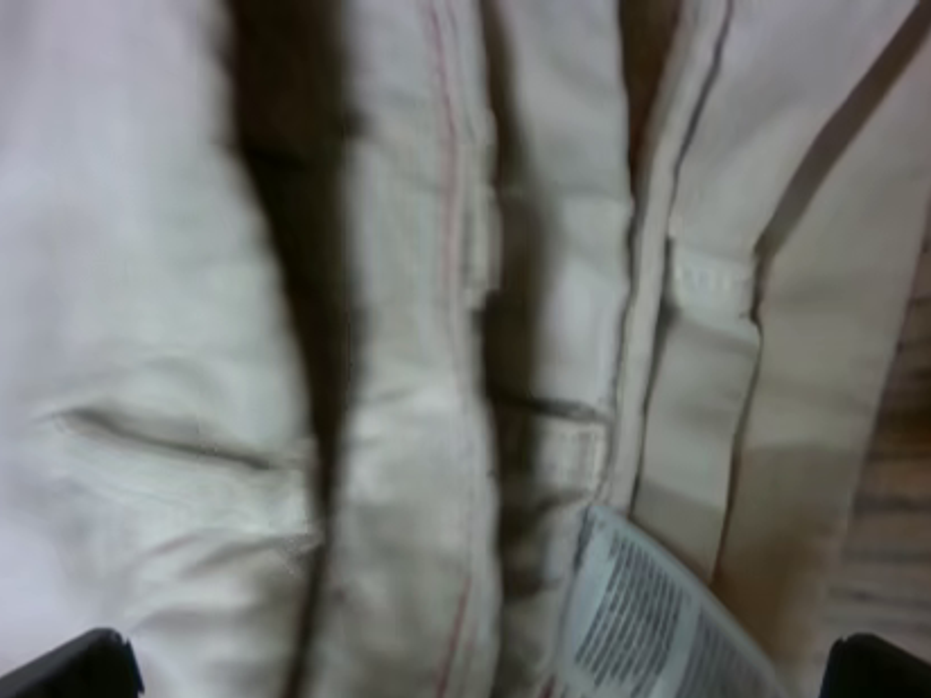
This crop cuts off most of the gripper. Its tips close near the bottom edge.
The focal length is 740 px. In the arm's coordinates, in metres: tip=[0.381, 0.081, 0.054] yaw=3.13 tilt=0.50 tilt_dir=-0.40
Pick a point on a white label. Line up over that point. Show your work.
White label: pixel (663, 662)
Where the gripper would land: (597, 534)
Gap right in the image ≈ 0.014 m
Gap up in the image ≈ -0.023 m
Image right, in the arm's axes = (cos(yaw), sin(yaw)) = (cos(3.13), sin(3.13)) = (-1.000, 0.012)
Image up, in the arm's axes = (-sin(yaw), cos(yaw)) = (-0.012, -1.000)
Move = gap right * image right + gap up * image up = 0.014 * (-1.000, 0.012) + (-0.023) * (-0.012, -1.000) = (-0.014, 0.023) m
Target = tip + move = (0.381, 0.081) + (-0.014, 0.023) = (0.367, 0.104) m
Length of the move = sqrt((-0.014)^2 + 0.023^2) = 0.027 m
Lined up before moving (within 0.02 m)? 0.027 >= 0.02, so no
